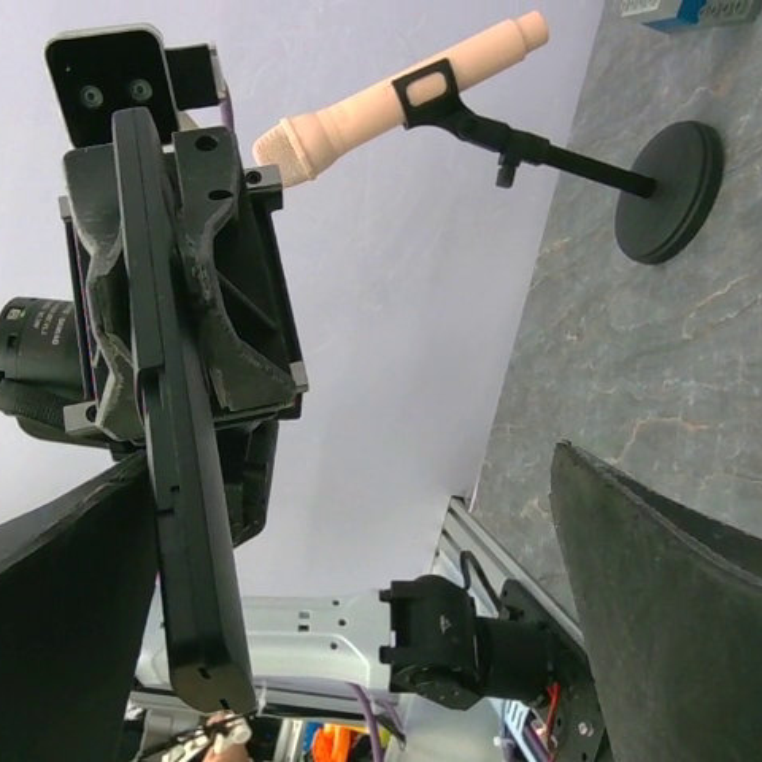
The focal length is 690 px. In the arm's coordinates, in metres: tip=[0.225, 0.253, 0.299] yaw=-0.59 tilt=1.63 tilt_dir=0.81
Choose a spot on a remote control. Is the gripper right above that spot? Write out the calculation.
Remote control: pixel (175, 431)
Going straight down, the gripper lands: right of the image
Error right in the image ≈ 0.013 m (as if seen from straight overhead; perspective puts the point's pixel left of the landing spot)
Error up in the image ≈ -0.016 m
Image right, in the arm's axes = (cos(yaw), sin(yaw)) = (cos(-0.59), sin(-0.59)) = (0.831, -0.556)
Image up, in the arm's axes = (-sin(yaw), cos(yaw)) = (0.556, 0.831)
Move = error right × image right + error up × image up = 0.013 × (0.831, -0.556) + (-0.016) × (0.556, 0.831) = (0.002, -0.021) m
Target = tip + move = (0.225, 0.253) + (0.002, -0.021) = (0.227, 0.232) m
Distance to move = √(0.002² + (-0.021)²) = 0.021 m
Lined up (within 0.02 m)? 0.021 ≥ 0.02, so no
